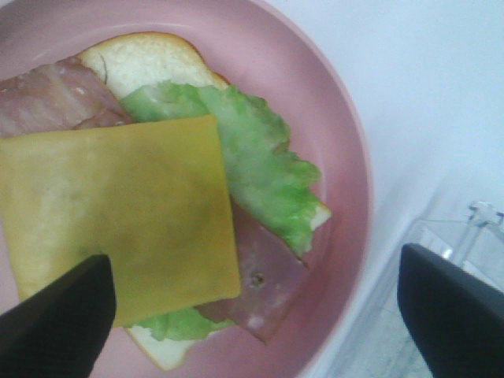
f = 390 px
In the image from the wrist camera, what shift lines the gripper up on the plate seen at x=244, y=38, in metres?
The move is 0.002 meters left and 0.066 meters up.
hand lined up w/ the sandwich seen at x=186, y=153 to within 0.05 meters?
Yes
